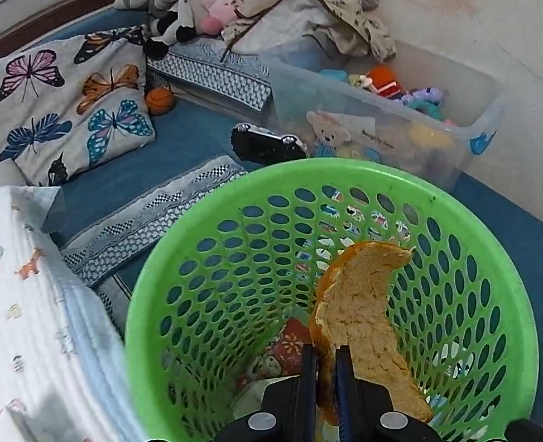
Q: For the log: distance between the green perforated basket at (518, 303) and point (341, 15)? (in inches) Tell me briefly.
A: Straight line: 26.8 inches.
Q: If you stretched a string from point (200, 351) straight to point (522, 173), how long would it be? (in inches) Tell me briefly.
A: Looks like 29.6 inches.
Q: which is deeper point (341, 15) or the green perforated basket at (518, 303)
Answer in a sentence.
A: The more distant is point (341, 15).
Q: depth check: point (356, 322) vs point (115, 84), which is farther
Answer in a sentence.
A: Point (115, 84) is deeper.
Q: What distance separates point (522, 173) from the camera? (in inches) Tell me briefly.
A: Roughly 24.6 inches from the viewpoint.
Q: Assess if point (157, 404) is at a larger distance from the camera than point (317, 130). Yes or no?
A: No.
Q: is the camera less than 4.5 inches away from point (200, 351)
Yes or no?
A: No.
